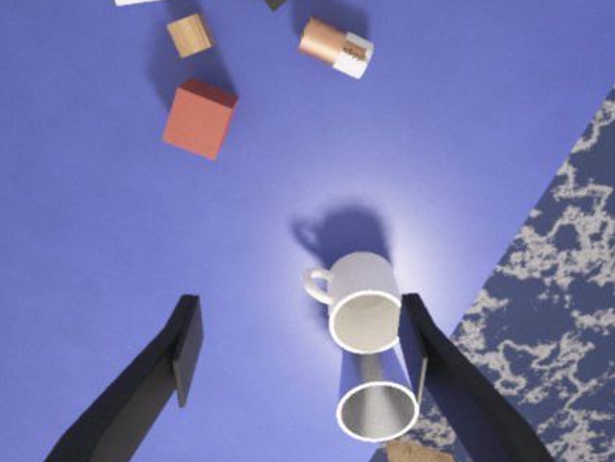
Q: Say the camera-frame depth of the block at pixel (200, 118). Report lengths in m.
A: 0.424 m
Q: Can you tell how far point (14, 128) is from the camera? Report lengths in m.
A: 0.480 m
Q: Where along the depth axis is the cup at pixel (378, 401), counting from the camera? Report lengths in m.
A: 0.573 m
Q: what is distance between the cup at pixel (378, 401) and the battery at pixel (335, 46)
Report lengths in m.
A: 0.400 m
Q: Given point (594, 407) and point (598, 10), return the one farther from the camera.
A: point (594, 407)
